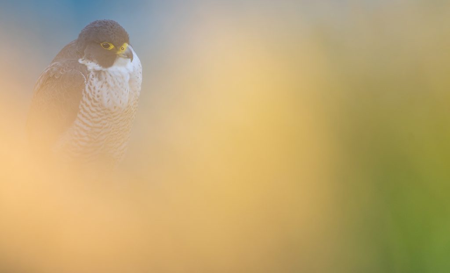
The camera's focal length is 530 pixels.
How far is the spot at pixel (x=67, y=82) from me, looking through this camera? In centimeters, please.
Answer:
72 centimeters
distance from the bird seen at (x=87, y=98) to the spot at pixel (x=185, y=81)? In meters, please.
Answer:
0.14 meters
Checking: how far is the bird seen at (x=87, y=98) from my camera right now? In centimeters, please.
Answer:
73 centimeters
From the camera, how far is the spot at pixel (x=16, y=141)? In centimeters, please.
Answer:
68 centimeters
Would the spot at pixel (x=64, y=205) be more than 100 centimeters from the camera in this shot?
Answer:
Nope
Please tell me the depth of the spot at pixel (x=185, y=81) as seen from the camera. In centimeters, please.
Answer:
76 centimeters
